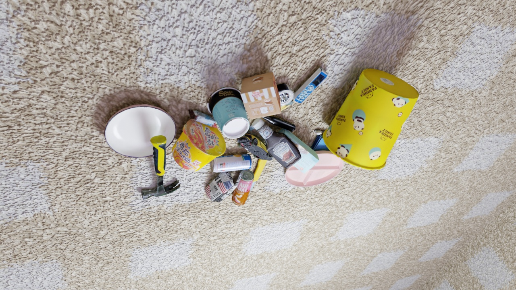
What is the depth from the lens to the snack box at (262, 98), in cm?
104.1
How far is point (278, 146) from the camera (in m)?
1.167
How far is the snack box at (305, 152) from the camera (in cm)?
126.7
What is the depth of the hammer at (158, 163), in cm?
114.2
